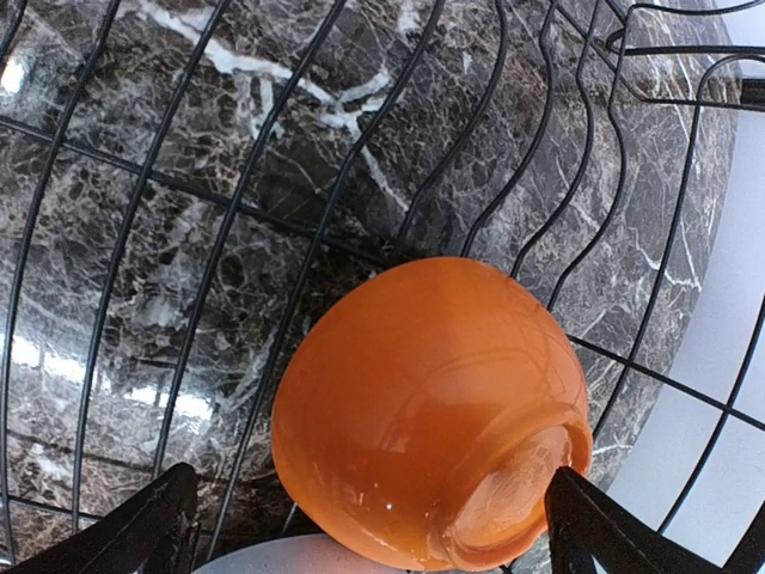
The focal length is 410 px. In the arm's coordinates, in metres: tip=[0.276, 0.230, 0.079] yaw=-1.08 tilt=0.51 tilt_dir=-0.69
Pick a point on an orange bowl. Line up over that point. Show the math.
Orange bowl: at (436, 407)
Spot straight below the gripper: (362, 482)
Error right in the image ~ 0.019 m
Error up in the image ~ 0.021 m
Image right, in the arm's axes = (cos(yaw), sin(yaw)) = (cos(-1.08), sin(-1.08)) = (0.471, -0.882)
Image up, in the arm's axes = (-sin(yaw), cos(yaw)) = (0.882, 0.471)
Move = error right * image right + error up * image up = 0.019 * (0.471, -0.882) + 0.021 * (0.882, 0.471) = (0.027, -0.007) m
Target = tip + move = (0.276, 0.230) + (0.027, -0.007) = (0.303, 0.223) m
Distance to move = sqrt(0.027**2 + (-0.007)**2) = 0.028 m
Lined up before moving (within 0.02 m)? 0.028 >= 0.02, so no
